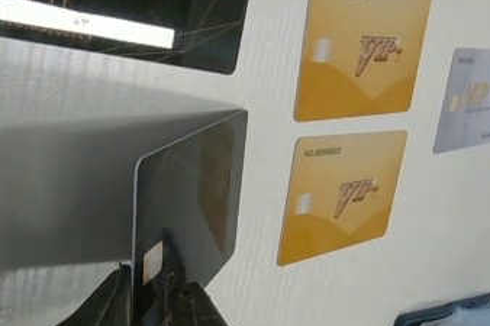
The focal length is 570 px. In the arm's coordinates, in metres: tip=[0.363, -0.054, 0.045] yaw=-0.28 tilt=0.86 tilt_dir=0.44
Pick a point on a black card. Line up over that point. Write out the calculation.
Black card: at (196, 194)
Where the gripper would land: (144, 289)
Error right in the image ≈ 0.030 m
Error up in the image ≈ 0.017 m
Image right, in the arm's axes = (cos(yaw), sin(yaw)) = (cos(-0.28), sin(-0.28)) = (0.961, -0.276)
Image up, in the arm's axes = (-sin(yaw), cos(yaw)) = (0.276, 0.961)
Move = error right · image right + error up · image up = 0.030 · (0.961, -0.276) + 0.017 · (0.276, 0.961) = (0.034, 0.008) m
Target = tip + move = (0.363, -0.054) + (0.034, 0.008) = (0.397, -0.046) m
Length of the move = √(0.034² + 0.008²) = 0.035 m
Already lined up (within 0.02 m)? 0.035 ≥ 0.02, so no
